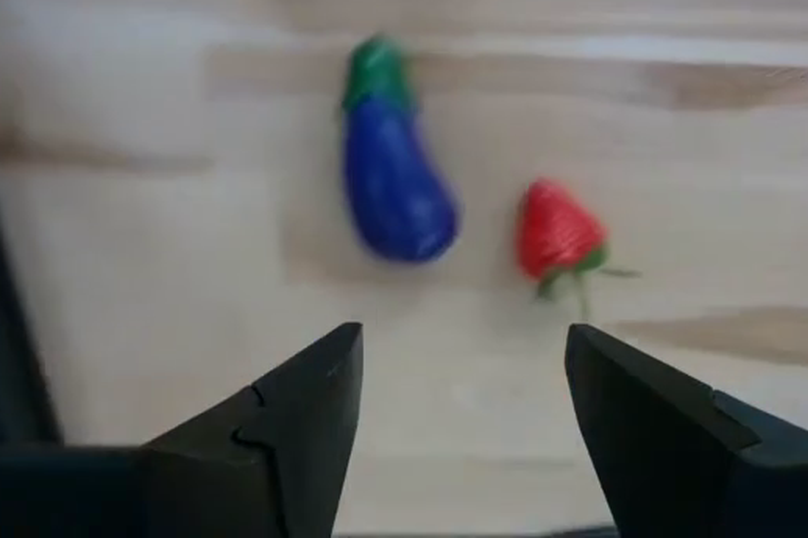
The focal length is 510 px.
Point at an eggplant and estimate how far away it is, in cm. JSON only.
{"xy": [403, 208], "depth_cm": 16.3}
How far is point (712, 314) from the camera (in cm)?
21.6
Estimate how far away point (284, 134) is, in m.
0.18
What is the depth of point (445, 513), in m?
0.26
